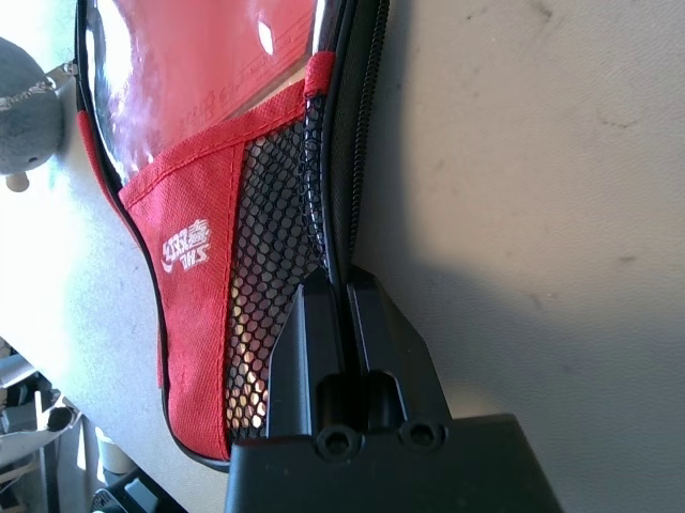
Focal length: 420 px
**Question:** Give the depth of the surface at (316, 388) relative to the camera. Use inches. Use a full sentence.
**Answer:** Measured from the camera, the surface at (316, 388) is 3.4 inches away.

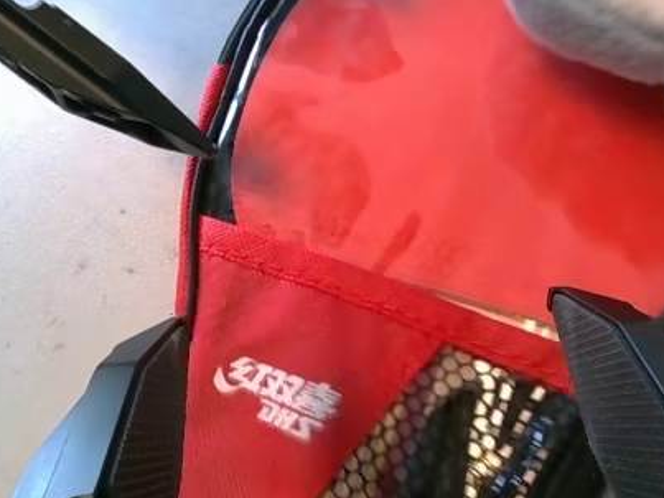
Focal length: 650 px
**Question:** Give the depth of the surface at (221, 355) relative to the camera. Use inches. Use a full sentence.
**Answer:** Measured from the camera, the surface at (221, 355) is 7.8 inches away.

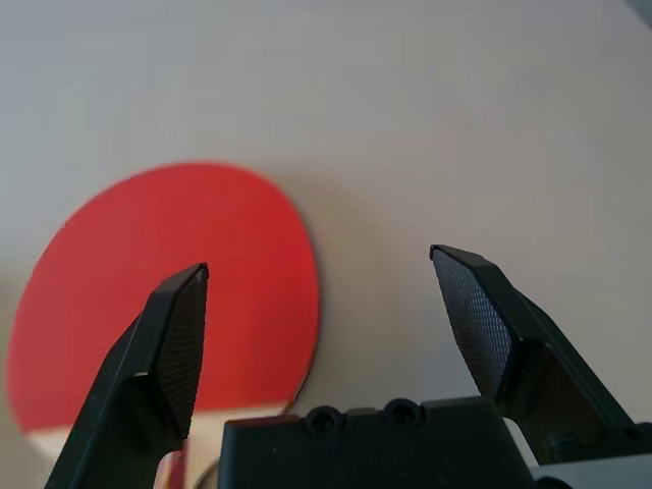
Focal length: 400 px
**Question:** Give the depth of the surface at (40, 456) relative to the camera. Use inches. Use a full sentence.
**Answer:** Measured from the camera, the surface at (40, 456) is 7.1 inches away.

